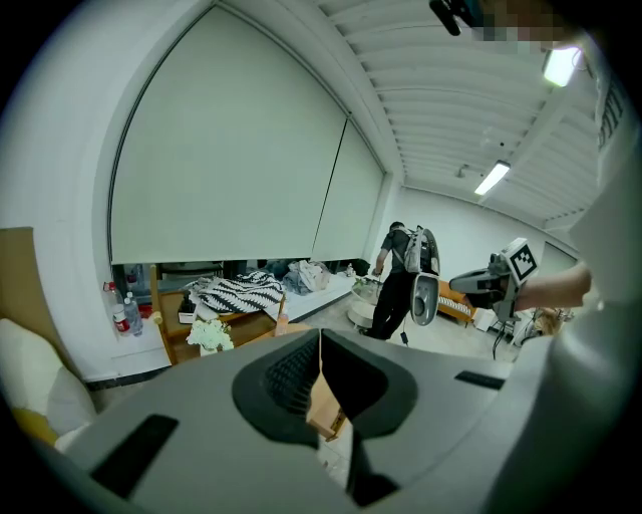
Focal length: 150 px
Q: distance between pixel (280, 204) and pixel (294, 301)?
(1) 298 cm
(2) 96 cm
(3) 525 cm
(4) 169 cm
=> 2
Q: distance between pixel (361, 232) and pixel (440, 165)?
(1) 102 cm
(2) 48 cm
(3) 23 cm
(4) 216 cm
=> 4
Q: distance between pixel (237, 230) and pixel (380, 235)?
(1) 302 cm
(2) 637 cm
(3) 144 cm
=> 1
